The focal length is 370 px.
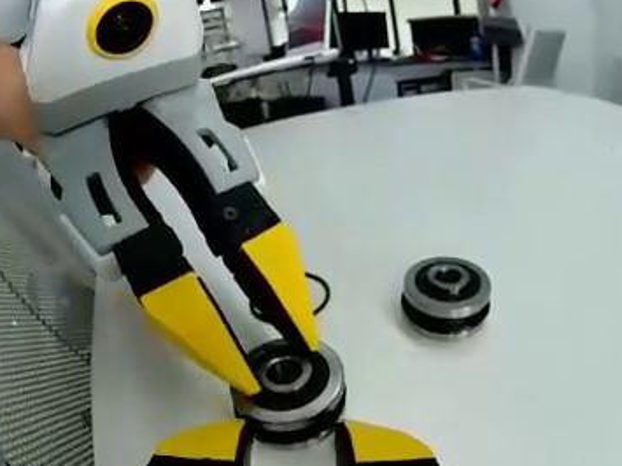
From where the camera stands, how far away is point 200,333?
0.383 feet

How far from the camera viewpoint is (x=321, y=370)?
125mm

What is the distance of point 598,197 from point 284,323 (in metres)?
0.274

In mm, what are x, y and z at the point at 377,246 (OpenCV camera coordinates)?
(41, 8, 225)

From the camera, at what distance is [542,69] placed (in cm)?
141.8

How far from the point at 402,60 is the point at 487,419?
2.206 m

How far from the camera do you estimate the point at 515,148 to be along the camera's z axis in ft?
1.178

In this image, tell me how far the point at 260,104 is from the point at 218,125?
2.560 m

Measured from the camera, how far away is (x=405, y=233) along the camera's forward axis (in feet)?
0.765

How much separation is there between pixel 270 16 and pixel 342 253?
4656 mm

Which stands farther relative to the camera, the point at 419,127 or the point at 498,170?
the point at 419,127

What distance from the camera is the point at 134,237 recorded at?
0.399 feet

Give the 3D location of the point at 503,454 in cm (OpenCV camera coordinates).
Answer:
(6.7, 7.5, 9.8)

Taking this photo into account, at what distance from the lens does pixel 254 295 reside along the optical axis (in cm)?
14.1

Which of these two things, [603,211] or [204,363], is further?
[603,211]

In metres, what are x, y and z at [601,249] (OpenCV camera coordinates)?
(0.184, 0.010, 0.181)

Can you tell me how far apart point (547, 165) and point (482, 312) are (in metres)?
0.245

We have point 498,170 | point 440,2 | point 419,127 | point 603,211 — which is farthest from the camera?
point 440,2

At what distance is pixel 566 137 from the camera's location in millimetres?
383

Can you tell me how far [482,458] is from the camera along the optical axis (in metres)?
0.100

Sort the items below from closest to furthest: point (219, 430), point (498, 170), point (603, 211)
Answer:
point (219, 430) < point (603, 211) < point (498, 170)

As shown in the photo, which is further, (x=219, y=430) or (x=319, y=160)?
(x=319, y=160)

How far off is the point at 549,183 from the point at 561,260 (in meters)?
0.121
